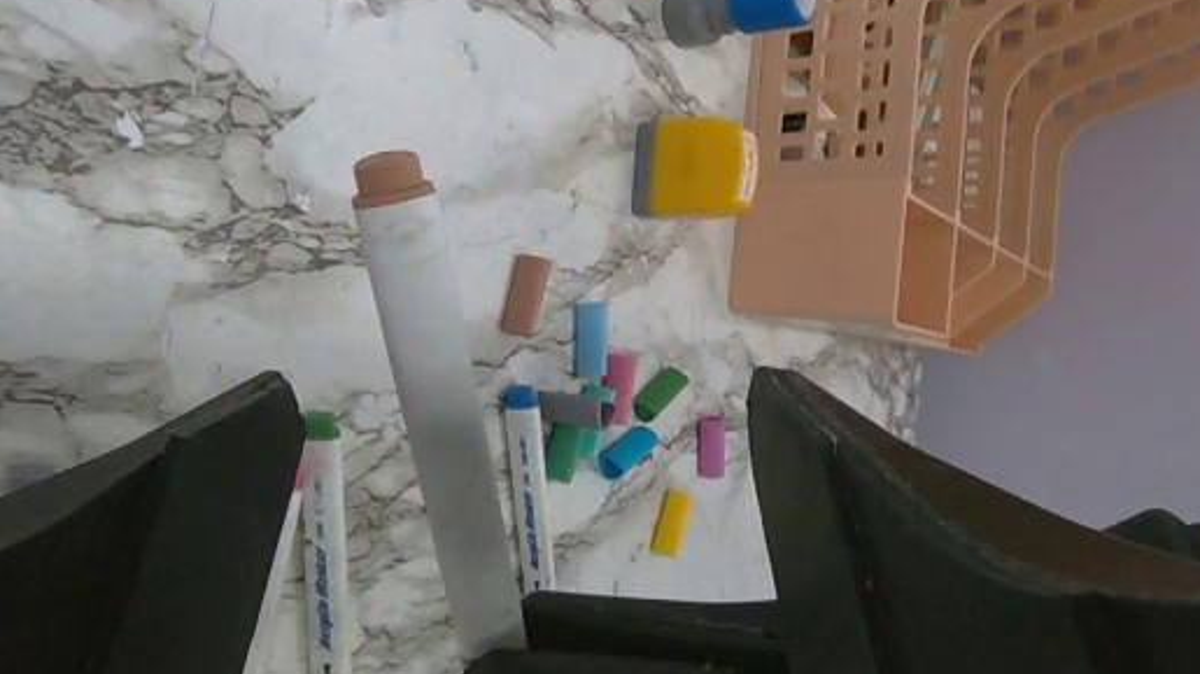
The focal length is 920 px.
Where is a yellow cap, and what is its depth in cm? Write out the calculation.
Location: (667, 542)
Opposite edges: (665, 553), (680, 489)
Size in the image = sqrt((680 - 665)**2 + (553 - 489)**2) = 66 px
True size ~ 3.0 cm
Distance = focal length * true size / size in the image = 920 * 3.0 / 66 = 41.8 cm
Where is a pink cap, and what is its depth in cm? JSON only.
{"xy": [709, 427], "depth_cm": 45.9}
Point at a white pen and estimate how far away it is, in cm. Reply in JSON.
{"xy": [327, 572], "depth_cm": 27.8}
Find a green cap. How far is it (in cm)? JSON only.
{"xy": [327, 425], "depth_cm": 27.6}
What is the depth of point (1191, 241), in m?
0.645
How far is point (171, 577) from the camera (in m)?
0.099
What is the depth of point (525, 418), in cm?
34.7
